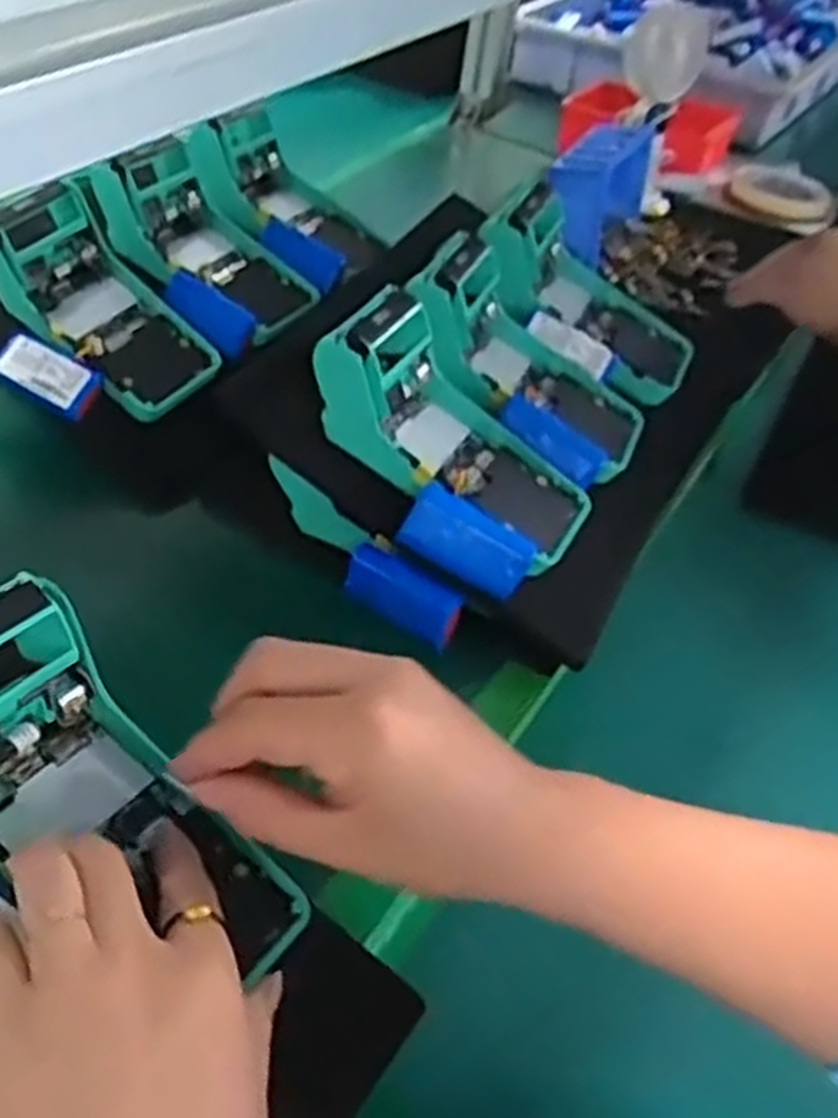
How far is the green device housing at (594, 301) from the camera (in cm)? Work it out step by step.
Opposite edges: (498, 210), (667, 400)
True size ≈ 17.7 cm
Size in the image = √((667 - 498)² + (400 - 210)²) = 254 px
Focal length ≈ 1010 px
Depth = focal length × true size / size in the image = 1010 × 17.7 / 254 = 70.4 cm
